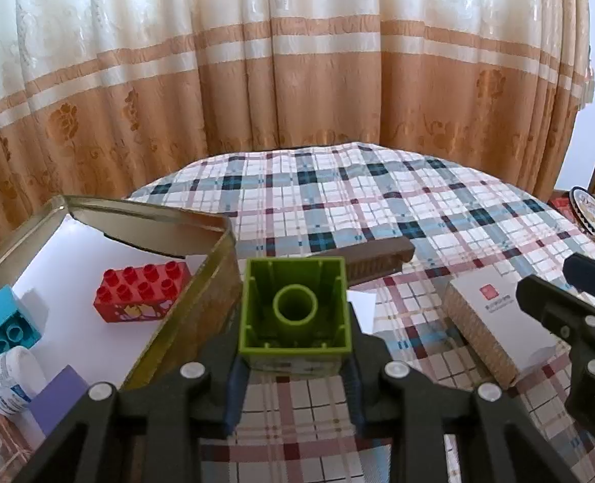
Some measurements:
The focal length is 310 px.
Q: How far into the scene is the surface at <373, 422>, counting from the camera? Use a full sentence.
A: Seen from the camera, the surface at <373, 422> lies at a depth of 6.6 centimeters.
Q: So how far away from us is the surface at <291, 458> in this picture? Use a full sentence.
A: The surface at <291, 458> has a depth from the camera of 12.6 centimeters.
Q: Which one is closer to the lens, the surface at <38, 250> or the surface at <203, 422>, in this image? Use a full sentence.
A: Of the surface at <38, 250> and the surface at <203, 422>, the shallower in depth is the surface at <203, 422>.
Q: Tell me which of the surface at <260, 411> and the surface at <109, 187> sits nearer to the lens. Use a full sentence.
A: Of the surface at <260, 411> and the surface at <109, 187>, the shallower in depth is the surface at <260, 411>.
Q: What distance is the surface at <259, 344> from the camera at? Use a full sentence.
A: Relative to the camera, the surface at <259, 344> sits at a depth of 9.9 centimeters.
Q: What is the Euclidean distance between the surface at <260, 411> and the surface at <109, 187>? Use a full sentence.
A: The straight-line distance between the surface at <260, 411> and the surface at <109, 187> is 68.2 centimeters.
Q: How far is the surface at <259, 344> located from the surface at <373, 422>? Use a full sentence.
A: In the real scene, the surface at <259, 344> and the surface at <373, 422> are separated by 4.6 centimeters, point to point.
